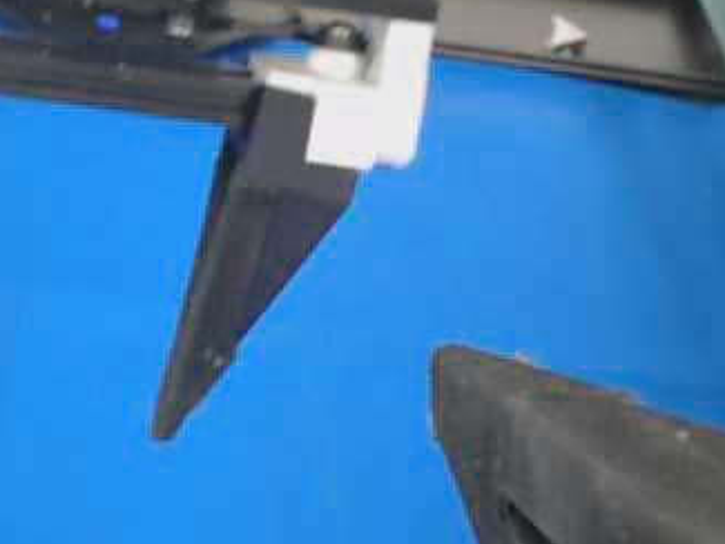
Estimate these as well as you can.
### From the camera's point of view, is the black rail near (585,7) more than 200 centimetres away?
no

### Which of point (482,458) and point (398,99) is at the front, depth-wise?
point (482,458)

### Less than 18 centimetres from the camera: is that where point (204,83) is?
no

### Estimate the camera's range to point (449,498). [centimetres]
55 centimetres

